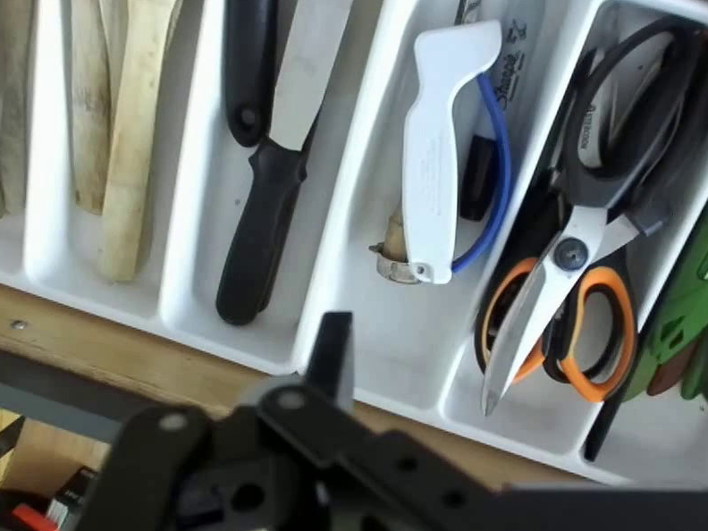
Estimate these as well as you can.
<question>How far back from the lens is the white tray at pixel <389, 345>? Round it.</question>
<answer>Around 44cm</answer>
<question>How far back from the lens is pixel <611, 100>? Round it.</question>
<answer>Around 34cm</answer>
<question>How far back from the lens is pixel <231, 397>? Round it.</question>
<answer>Around 41cm</answer>
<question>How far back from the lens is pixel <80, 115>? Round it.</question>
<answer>Around 41cm</answer>
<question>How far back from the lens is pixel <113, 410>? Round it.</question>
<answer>Around 39cm</answer>
